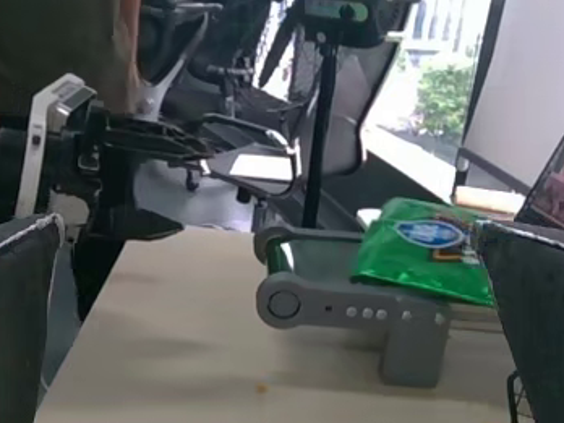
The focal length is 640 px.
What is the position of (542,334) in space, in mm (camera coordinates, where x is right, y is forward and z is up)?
(35, 91, -17)

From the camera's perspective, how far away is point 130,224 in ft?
1.408

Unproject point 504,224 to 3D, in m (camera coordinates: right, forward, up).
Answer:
(0.034, 0.102, -0.002)

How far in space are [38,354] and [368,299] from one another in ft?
1.262

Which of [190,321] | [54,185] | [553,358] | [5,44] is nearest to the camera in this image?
[553,358]

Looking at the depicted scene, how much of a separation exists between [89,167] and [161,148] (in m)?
0.047

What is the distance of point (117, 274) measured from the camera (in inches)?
22.62

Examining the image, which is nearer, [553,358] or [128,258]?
[553,358]

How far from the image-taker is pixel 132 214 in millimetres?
429

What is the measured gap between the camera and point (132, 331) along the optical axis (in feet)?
1.609

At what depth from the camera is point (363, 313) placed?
46.0 centimetres

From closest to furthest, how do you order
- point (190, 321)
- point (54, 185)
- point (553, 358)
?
1. point (553, 358)
2. point (54, 185)
3. point (190, 321)

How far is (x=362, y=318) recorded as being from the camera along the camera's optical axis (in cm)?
46.3

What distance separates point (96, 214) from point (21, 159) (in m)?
0.061

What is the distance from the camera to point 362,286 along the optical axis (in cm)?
46.5

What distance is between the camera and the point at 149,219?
44.8cm

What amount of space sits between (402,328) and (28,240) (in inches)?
16.19

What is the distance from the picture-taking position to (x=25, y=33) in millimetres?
896

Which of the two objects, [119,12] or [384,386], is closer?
[384,386]

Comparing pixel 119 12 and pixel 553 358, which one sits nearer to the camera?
pixel 553 358

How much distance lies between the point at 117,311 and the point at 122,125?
18.1cm

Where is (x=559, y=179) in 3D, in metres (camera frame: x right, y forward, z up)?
(0.423, 1.014, 0.051)

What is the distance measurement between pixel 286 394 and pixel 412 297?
0.111m
